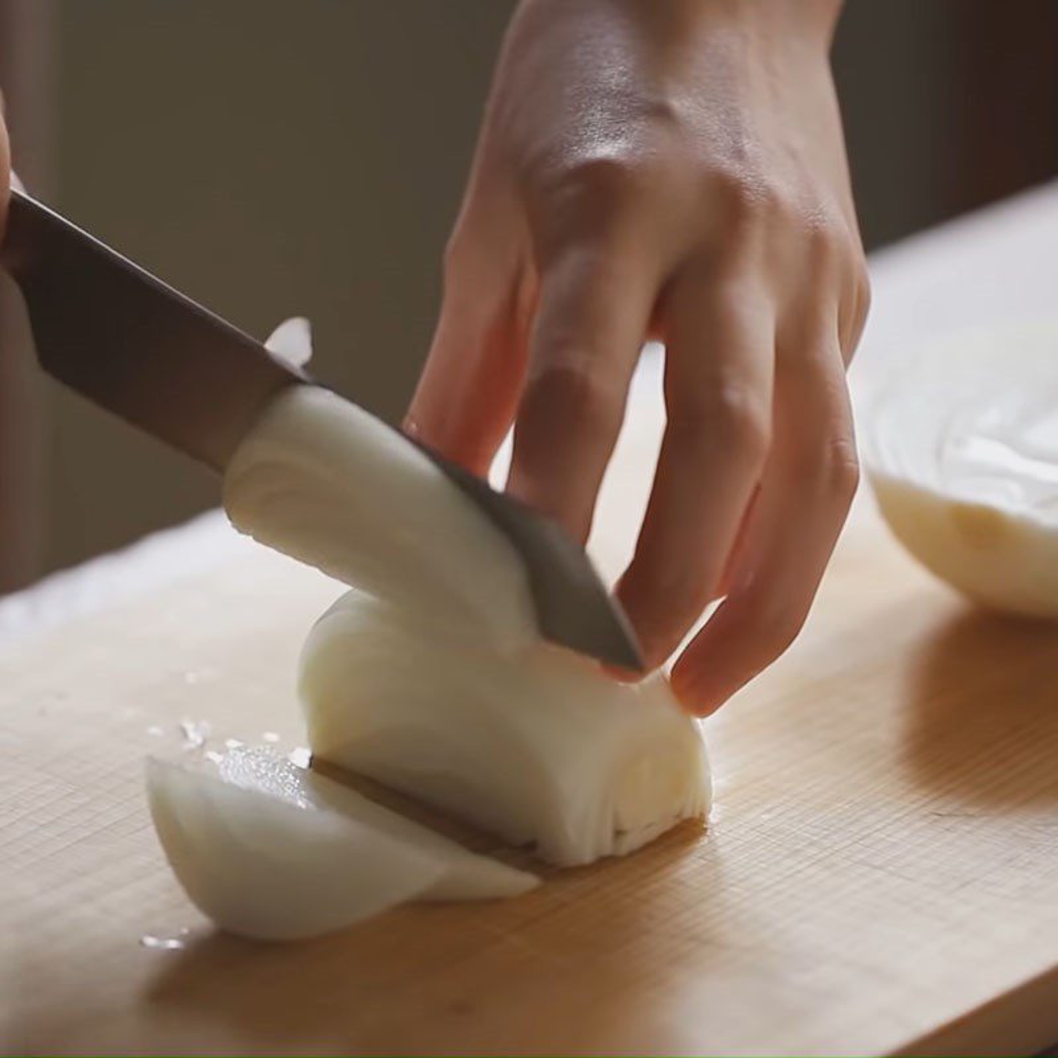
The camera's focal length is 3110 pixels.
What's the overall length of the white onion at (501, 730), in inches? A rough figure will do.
Best guess, 3 inches.
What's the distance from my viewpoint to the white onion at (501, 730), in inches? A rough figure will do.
Approximately 21 inches.
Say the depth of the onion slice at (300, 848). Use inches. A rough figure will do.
The camera is 20 inches from the onion slice at (300, 848).
